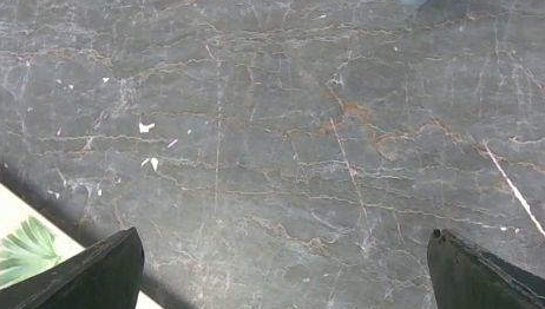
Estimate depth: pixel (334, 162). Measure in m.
~0.305 m

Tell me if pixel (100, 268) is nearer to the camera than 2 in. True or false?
false

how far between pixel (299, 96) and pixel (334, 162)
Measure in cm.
~4.7 cm

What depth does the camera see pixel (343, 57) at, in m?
~0.316 m

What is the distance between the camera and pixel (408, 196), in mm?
~291 mm

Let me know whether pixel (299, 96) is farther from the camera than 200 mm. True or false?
true

